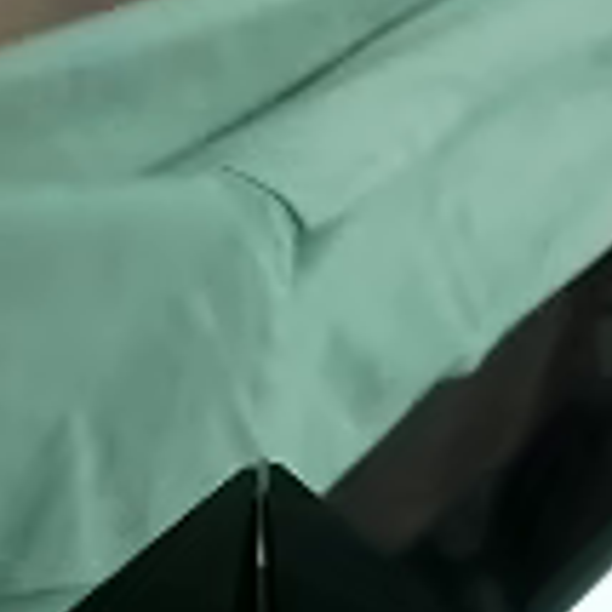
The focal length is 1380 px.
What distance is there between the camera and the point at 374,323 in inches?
18.31

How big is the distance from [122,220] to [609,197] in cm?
26.3

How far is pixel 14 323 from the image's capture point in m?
0.36

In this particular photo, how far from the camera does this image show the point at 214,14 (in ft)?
1.34

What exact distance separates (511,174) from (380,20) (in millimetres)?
90

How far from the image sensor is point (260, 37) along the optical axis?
0.42 metres

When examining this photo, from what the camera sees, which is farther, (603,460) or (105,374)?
(603,460)

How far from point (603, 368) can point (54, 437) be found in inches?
11.14

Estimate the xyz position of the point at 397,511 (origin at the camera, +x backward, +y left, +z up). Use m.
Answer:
(-0.482, -0.032, -0.072)

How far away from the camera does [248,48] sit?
0.42 metres

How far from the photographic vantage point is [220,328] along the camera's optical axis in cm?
40.5

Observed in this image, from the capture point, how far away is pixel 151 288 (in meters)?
0.39

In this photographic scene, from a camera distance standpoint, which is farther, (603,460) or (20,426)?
(603,460)

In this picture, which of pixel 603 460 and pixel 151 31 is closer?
pixel 151 31

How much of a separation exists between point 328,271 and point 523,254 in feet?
0.37

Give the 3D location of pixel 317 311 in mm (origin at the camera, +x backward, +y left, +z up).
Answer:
(-443, -4, -2)

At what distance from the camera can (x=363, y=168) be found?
1.473 feet

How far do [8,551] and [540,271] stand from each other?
25.8 centimetres

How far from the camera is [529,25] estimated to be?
51.9cm

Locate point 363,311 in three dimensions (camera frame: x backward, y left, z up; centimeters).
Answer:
(-46.1, -1.9, -0.2)
